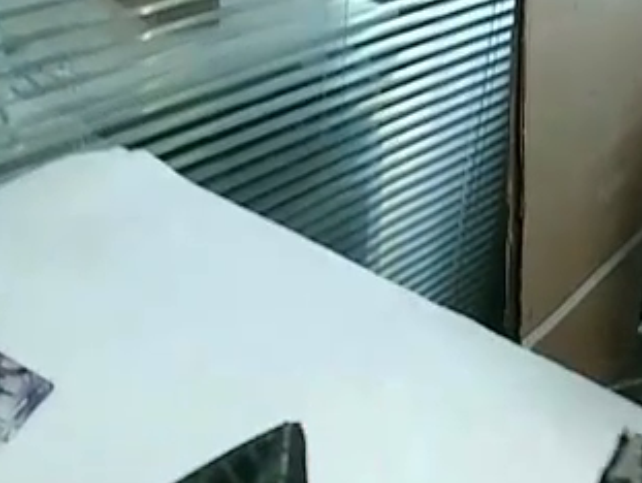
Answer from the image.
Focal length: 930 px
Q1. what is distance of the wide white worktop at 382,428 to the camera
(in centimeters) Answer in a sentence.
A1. Relative to the camera, the wide white worktop at 382,428 sits at a depth of 52.4 cm.

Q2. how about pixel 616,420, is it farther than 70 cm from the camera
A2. nope

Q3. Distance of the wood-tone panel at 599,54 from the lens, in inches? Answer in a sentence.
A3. The wood-tone panel at 599,54 has a depth from the camera of 49.0 in.

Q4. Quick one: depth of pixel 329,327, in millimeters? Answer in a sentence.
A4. The camera is separated from pixel 329,327 by 606 mm.

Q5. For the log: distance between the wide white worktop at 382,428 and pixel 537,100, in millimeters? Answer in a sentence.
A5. A straight line from the wide white worktop at 382,428 to pixel 537,100 would be 726 mm long.

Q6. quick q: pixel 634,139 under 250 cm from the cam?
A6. yep

